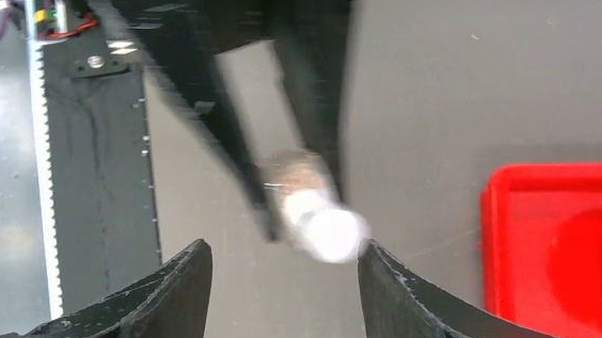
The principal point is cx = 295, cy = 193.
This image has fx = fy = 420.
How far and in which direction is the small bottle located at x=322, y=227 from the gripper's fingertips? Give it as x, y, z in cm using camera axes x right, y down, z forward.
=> (1.1, -1.1, -3.6)
